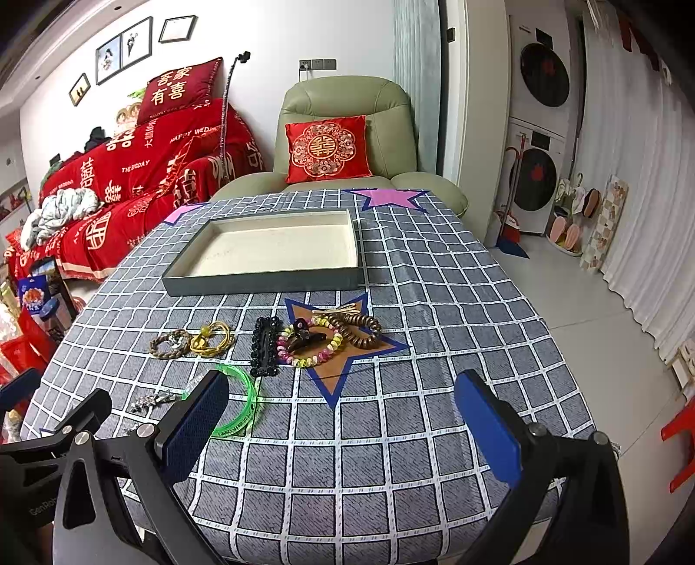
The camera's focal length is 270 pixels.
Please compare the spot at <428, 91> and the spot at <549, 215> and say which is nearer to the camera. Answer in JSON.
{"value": "spot at <428, 91>"}
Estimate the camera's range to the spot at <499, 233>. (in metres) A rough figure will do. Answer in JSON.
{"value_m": 1.50}
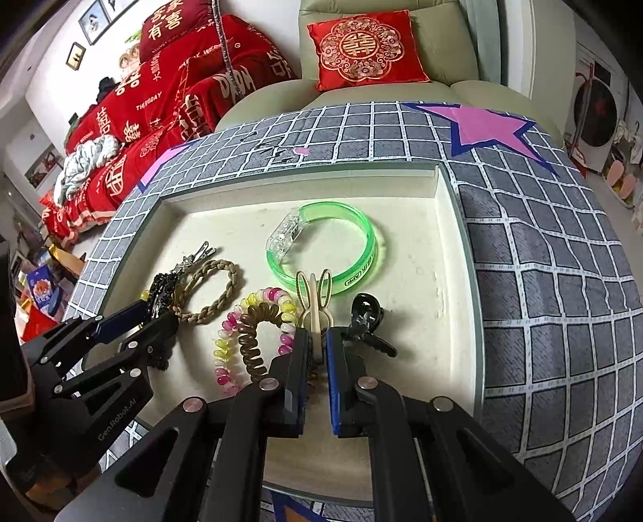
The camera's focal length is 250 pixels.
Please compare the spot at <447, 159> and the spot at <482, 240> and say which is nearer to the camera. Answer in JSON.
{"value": "spot at <482, 240>"}
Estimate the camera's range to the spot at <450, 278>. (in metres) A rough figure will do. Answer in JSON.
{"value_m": 0.14}
